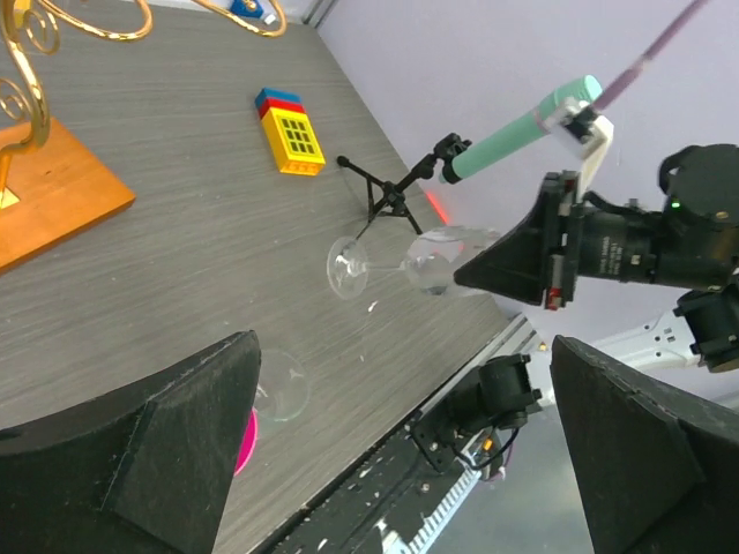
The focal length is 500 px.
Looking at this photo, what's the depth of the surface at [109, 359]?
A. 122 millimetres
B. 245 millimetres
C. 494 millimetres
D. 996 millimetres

C. 494 millimetres

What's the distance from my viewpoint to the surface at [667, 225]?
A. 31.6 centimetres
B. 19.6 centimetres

A. 31.6 centimetres

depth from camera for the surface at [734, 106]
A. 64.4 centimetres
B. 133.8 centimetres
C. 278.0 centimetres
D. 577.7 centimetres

A. 64.4 centimetres

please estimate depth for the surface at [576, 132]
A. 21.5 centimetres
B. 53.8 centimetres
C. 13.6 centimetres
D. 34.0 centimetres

D. 34.0 centimetres

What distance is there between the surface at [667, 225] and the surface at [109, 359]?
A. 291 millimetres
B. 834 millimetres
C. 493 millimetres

C. 493 millimetres

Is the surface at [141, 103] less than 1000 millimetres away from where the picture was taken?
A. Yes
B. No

A. Yes

